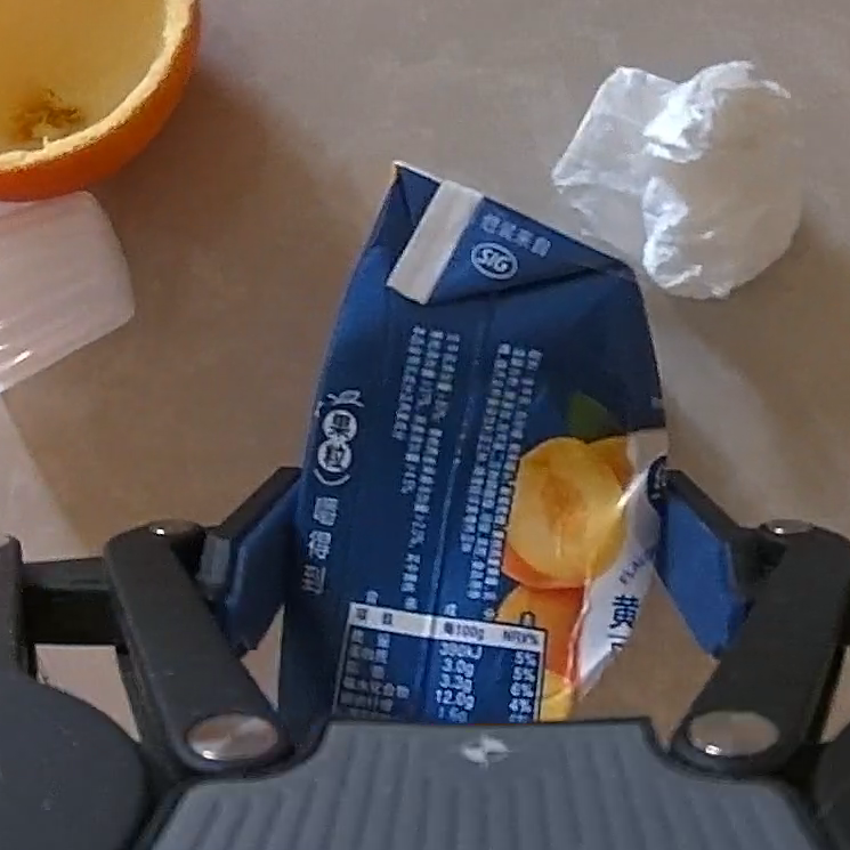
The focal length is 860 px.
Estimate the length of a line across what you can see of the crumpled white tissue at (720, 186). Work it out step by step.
Physical size: about 5.1 cm
Edges: (593, 97), (792, 238)
Size in pixels = sqrt((792 - 593)^2 + (238 - 97)^2) = 244 px
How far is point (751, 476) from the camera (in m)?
0.167
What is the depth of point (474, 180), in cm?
18.1
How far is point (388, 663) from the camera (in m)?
0.120
